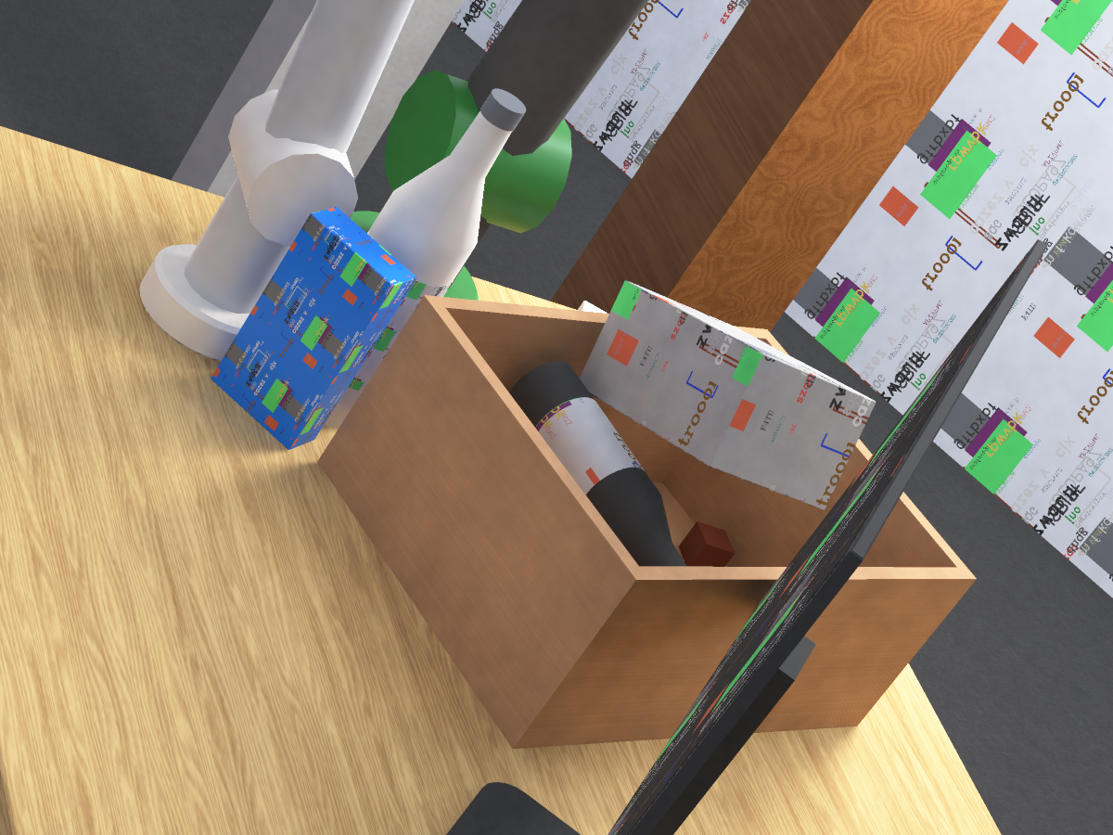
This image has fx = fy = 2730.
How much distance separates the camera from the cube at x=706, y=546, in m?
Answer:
2.27
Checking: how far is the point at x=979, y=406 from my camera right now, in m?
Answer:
4.89
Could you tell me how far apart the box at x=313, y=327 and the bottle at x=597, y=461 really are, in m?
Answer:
0.24
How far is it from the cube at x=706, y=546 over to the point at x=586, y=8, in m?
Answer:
0.45
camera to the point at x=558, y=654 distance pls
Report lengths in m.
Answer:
1.92
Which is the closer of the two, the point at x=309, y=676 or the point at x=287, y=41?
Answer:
point at x=309, y=676
